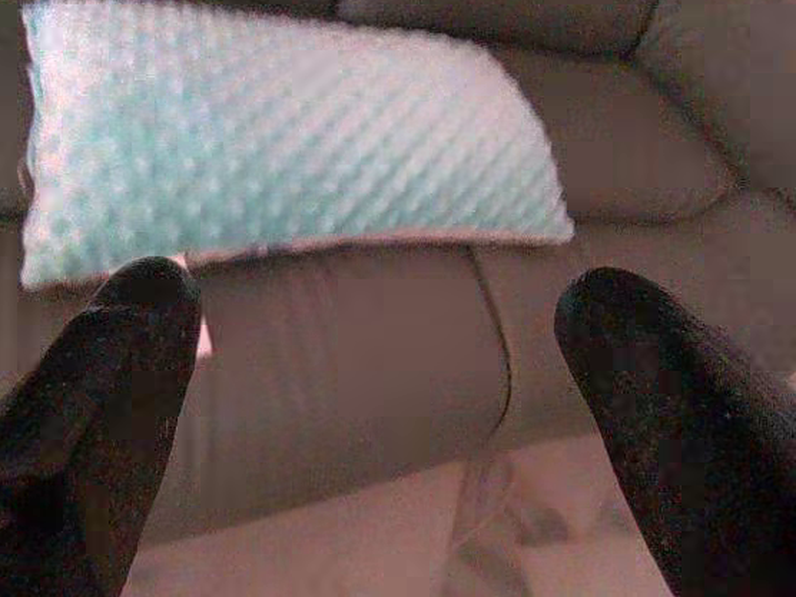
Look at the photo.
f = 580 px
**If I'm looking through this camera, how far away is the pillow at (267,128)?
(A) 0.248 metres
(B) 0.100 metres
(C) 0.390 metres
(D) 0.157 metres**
(C)

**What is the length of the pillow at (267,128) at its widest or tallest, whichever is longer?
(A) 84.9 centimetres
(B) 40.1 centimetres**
(B)

